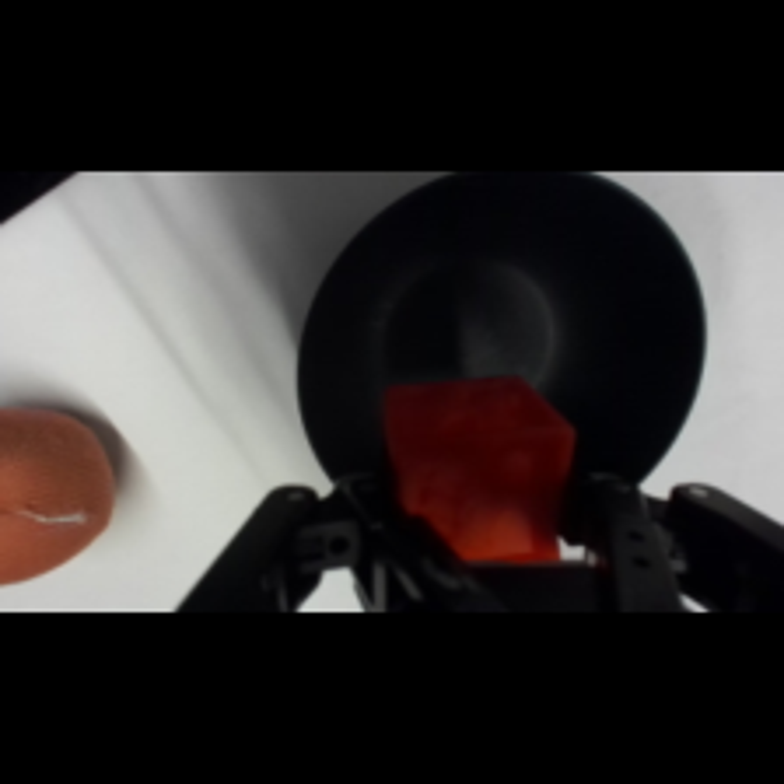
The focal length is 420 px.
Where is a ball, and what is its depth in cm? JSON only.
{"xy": [54, 474], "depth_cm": 20.9}
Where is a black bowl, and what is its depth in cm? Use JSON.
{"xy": [572, 288], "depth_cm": 21.5}
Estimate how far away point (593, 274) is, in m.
0.200
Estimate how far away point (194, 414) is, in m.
0.252
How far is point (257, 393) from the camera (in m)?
0.248
